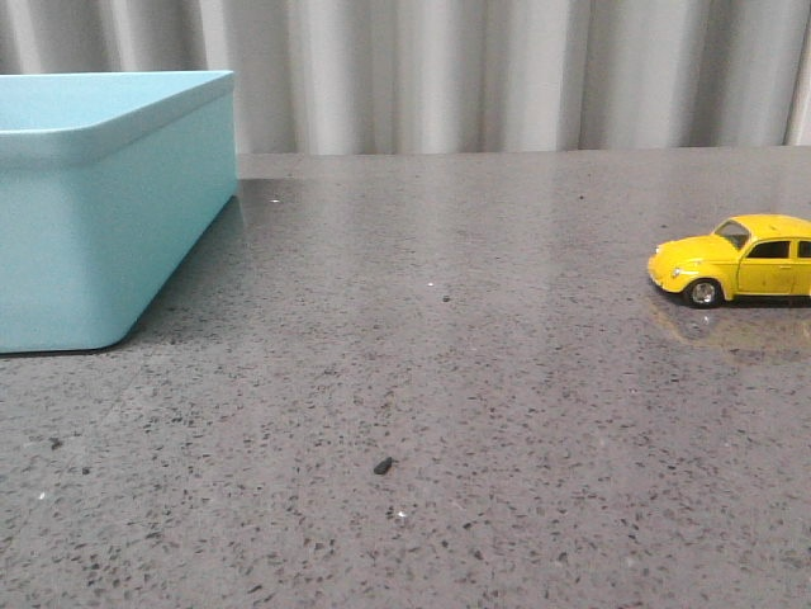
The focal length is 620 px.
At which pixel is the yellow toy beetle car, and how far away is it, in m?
(744, 254), 0.315 m
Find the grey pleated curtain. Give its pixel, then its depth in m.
(312, 76), 0.710 m
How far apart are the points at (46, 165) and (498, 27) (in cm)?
62.6
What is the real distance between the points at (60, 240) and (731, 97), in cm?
74.2
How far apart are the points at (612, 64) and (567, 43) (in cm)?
8.9
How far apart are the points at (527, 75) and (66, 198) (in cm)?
57.6
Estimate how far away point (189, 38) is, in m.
0.78
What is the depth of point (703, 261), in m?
0.32
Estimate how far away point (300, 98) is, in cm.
78.0
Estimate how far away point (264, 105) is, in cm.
74.1
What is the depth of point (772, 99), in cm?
69.6
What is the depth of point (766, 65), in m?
0.69
